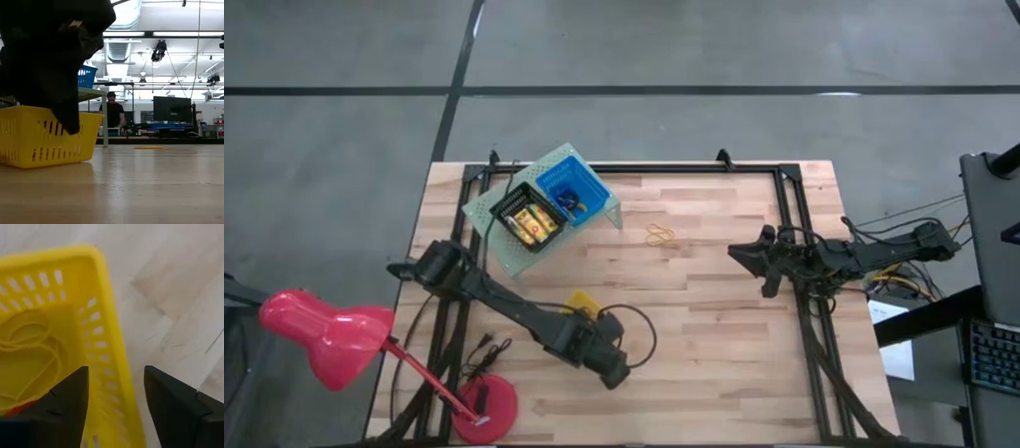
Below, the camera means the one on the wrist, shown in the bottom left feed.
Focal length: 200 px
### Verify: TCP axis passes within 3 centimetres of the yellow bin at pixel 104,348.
yes

